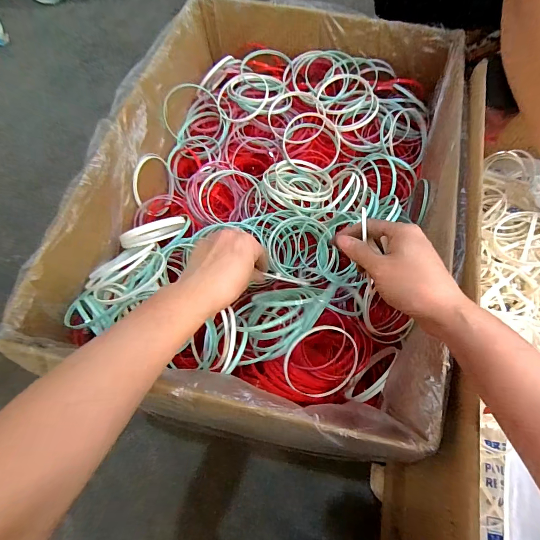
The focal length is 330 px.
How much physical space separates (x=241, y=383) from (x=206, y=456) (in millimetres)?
358

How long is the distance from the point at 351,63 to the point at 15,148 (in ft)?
2.876

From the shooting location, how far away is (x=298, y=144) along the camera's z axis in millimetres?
547

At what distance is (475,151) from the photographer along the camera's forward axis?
0.380 m

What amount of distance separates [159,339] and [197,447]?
15.64 inches

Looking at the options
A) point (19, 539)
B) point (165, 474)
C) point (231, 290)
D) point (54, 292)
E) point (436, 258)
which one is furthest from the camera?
point (165, 474)

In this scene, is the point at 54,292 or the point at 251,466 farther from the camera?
the point at 251,466

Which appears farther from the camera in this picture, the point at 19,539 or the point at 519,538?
the point at 519,538

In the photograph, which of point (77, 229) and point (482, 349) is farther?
point (77, 229)

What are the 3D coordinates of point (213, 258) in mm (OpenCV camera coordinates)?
(-55, -10, 339)

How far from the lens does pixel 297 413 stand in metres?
0.286

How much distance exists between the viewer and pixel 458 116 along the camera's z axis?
16.92 inches

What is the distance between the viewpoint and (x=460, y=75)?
45.5 centimetres

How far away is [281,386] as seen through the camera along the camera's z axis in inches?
15.08

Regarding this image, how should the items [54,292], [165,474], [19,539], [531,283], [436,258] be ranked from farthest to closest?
[165,474], [531,283], [54,292], [436,258], [19,539]

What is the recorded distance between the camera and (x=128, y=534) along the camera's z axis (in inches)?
21.33

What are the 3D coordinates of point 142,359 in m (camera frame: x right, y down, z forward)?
(-0.101, 0.072, 0.273)

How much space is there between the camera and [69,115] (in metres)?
1.025

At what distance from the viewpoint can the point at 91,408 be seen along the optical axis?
0.794 ft

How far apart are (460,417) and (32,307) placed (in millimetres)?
438

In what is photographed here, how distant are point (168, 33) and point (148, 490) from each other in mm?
729

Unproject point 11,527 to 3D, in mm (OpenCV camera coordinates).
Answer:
(-151, 152, 201)

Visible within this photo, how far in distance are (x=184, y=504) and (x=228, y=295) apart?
18.21 inches
